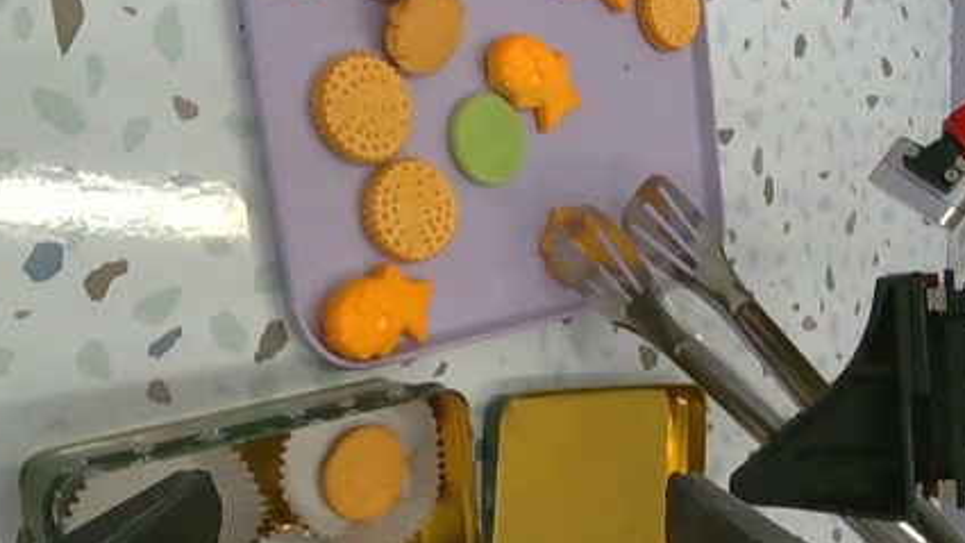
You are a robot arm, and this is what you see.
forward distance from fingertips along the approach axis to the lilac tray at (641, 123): 36.1 centimetres
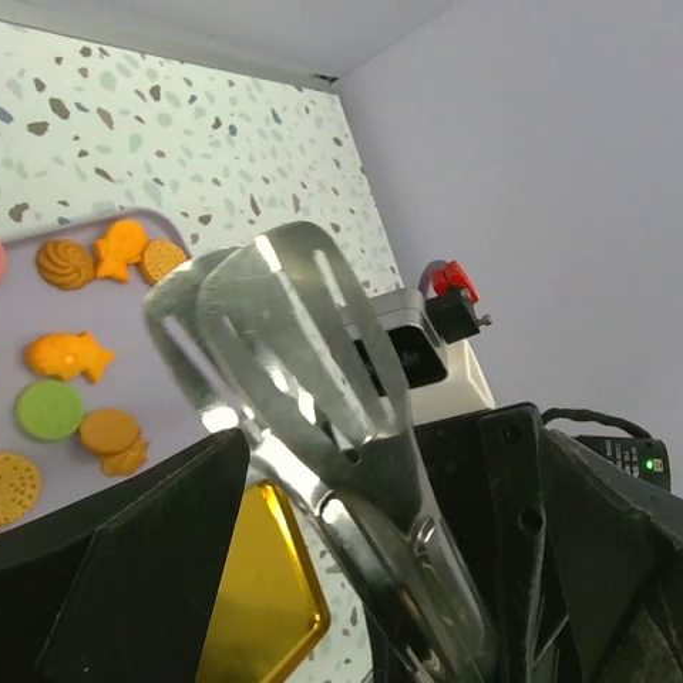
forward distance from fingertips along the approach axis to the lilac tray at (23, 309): 21.4 centimetres
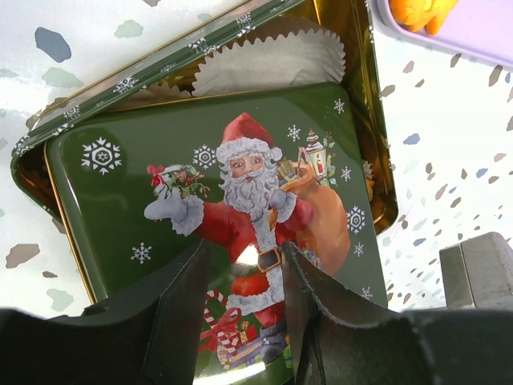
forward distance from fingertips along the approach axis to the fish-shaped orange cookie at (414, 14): 13.0 centimetres
